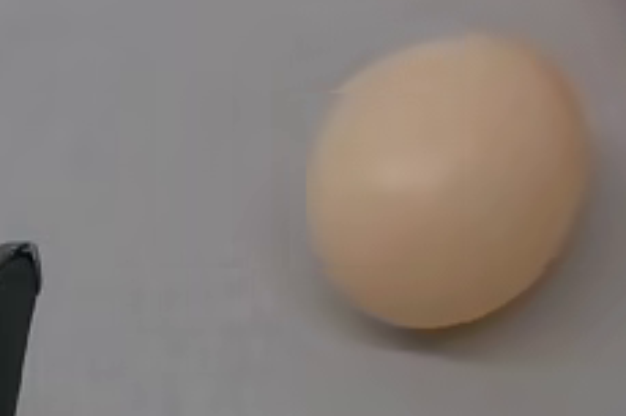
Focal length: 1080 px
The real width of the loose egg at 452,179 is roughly 42mm.
